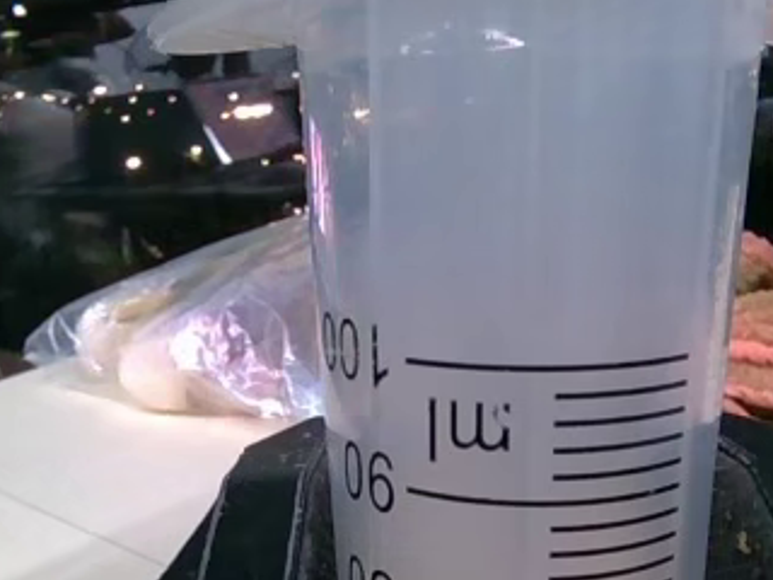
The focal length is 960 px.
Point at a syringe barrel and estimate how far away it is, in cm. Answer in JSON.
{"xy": [530, 102], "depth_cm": 6.5}
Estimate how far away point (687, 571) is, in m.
0.078
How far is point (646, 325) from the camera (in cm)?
7.0
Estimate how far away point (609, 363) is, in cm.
6.9
